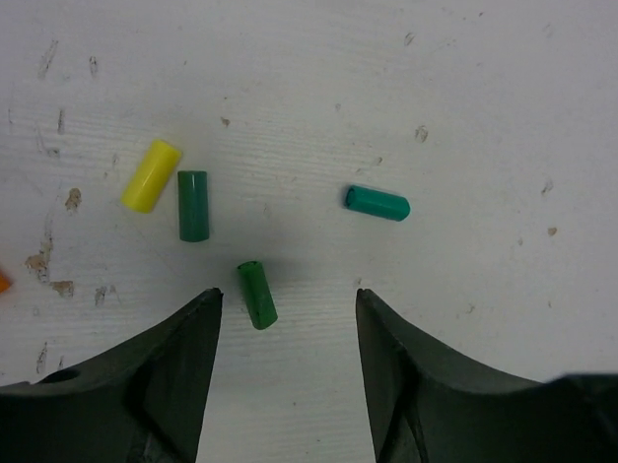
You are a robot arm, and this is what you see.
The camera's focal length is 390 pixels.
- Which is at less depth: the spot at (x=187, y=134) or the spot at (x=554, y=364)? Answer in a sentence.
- Looking at the spot at (x=187, y=134) and the spot at (x=554, y=364), what sits nearer the lens is the spot at (x=187, y=134).
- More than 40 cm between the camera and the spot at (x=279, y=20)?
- no
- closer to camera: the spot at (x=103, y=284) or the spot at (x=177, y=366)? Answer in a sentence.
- Between the spot at (x=177, y=366) and the spot at (x=103, y=284), the nearer to the camera turns out to be the spot at (x=177, y=366).
